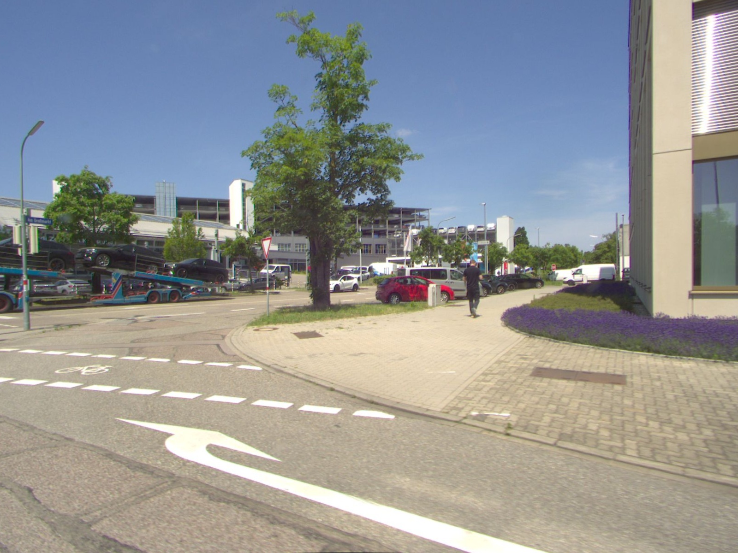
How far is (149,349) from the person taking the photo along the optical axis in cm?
1013

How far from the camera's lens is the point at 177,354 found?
31.2 ft

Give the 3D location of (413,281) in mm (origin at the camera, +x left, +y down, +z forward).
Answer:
(-2192, 247, 23002)

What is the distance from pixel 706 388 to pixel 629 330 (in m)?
2.73

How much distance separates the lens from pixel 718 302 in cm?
1085

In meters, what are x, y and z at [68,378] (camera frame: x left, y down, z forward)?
(4.87, 1.58, 7.06)

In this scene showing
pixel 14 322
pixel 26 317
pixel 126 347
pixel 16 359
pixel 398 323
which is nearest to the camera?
pixel 16 359

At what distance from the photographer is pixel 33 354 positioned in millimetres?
9134

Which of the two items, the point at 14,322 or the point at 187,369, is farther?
the point at 14,322

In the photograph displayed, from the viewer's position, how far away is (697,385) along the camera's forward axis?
6374 mm

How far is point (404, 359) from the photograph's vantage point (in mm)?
8638

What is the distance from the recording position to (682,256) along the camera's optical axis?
36.6 ft

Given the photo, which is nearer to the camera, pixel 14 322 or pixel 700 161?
pixel 700 161

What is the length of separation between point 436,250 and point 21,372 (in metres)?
60.2

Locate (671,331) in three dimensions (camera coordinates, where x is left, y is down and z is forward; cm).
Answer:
(-565, 99, 877)

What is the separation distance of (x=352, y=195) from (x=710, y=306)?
40.2 feet

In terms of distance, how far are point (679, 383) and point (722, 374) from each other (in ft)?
3.29

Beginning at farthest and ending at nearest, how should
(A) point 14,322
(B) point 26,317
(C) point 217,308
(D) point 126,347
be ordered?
(C) point 217,308, (B) point 26,317, (A) point 14,322, (D) point 126,347

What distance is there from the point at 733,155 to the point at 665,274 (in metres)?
2.89

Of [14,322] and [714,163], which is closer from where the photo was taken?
[714,163]

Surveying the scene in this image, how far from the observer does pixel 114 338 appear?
1175cm

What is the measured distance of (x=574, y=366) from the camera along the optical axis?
754 cm

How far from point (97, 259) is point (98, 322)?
10131mm
